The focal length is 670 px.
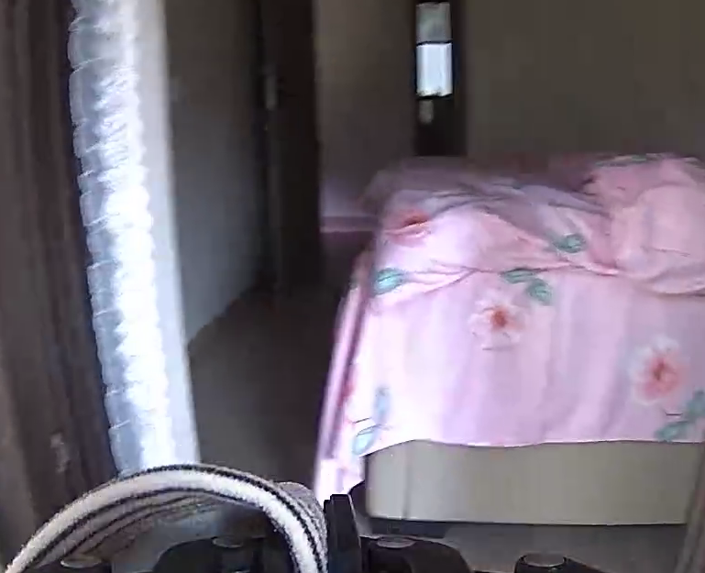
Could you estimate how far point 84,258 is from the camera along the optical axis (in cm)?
79.3

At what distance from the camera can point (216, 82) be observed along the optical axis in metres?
2.606

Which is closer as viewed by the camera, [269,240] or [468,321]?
[468,321]

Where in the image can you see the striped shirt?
[280,505]

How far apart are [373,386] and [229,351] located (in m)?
1.224

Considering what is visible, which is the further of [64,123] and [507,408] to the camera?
[507,408]

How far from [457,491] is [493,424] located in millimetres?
170

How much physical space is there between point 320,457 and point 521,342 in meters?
0.423

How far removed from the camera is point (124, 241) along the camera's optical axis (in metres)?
0.811

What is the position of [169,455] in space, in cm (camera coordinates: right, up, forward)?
(-24.9, -22.8, 89.0)

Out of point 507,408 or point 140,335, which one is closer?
point 140,335

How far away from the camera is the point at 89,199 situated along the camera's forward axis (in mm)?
783

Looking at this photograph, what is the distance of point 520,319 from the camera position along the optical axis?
1123 millimetres

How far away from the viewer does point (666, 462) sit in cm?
117.0

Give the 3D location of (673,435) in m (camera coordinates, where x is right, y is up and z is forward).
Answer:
(0.597, -0.261, 1.145)

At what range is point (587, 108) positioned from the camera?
297.2cm

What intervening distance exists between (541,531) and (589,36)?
2.416 m

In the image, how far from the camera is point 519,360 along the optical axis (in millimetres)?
1141
